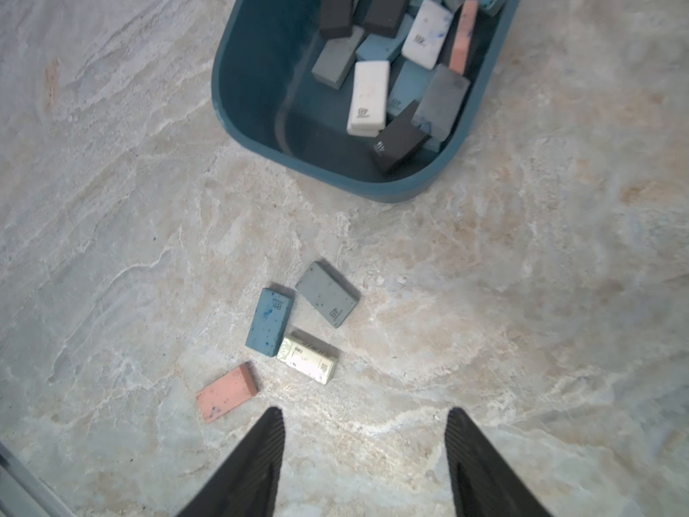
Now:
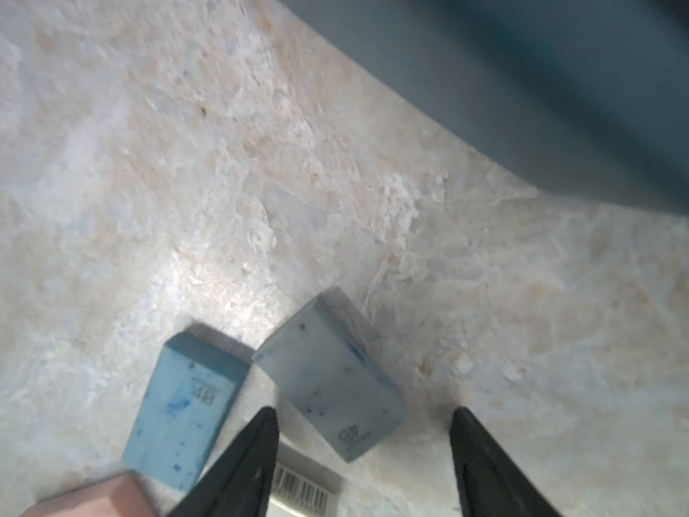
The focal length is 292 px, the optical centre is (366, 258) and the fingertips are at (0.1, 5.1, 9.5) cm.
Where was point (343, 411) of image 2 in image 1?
[330, 302]
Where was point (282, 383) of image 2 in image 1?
[306, 294]
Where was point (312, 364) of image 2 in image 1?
[316, 284]
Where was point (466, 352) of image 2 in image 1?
[380, 274]
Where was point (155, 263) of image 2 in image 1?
[258, 262]
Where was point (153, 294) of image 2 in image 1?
[257, 275]
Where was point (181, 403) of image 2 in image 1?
[269, 311]
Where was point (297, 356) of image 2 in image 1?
[310, 281]
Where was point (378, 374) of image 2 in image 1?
[343, 286]
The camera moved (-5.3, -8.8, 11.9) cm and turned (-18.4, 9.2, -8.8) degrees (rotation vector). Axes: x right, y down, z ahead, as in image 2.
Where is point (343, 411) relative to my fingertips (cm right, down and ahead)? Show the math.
Same point in image 1: (330, 302)
Lens distortion: small
Without the rotation = (330, 302) rotated by (18.4, -9.2, 8.8) degrees = (281, 197)
Parallax in y = 197 - 411 = -214 px
Pixels from centre = 197 - 258 = -61 px
Depth = (focal length * move down - pixels from centre * move ahead) / parallax = (292 * (-8.8) - (-61) * 11.9) / (-214) = (-2569.6 - (-725.9)) / (-214) = -1843.7 / (-214) = 8.6 cm
Right of the camera ~ -0.7 cm
Down from the camera ~ 4.2 cm
Offset = (right, down, depth) - fingertips = (-0.7, 4.2, 8.6) - (0.1, 5.1, 9.5) = (-0.8, -0.9, -0.9) cm
Would closing now pinch that exact spot? maybe
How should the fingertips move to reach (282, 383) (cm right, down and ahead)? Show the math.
Same point in image 1: (306, 294)
Lens distortion: small
Without the rotation = (306, 294) rotated by (18.4, -9.2, 8.8) degrees = (256, 185)
Parallax in y = 185 - 383 = -198 px
Pixels from centre = 185 - 258 = -73 px
Depth = (focal length * move down - pixels from centre * move ahead) / parallax = (292 * (-8.8) - (-73) * 11.9) / (-198) = (-2569.6 - (-868.7)) / (-198) = -1700.9 / (-198) = 8.6 cm
Right of the camera ~ -2.5 cm
Down from the camera ~ 3.4 cm
Offset = (right, down, depth) - fingertips = (-2.5, 3.4, 8.6) - (0.1, 5.1, 9.5) = (-2.6, -1.7, -0.9) cm
Would closing now pinch that exact spot? no
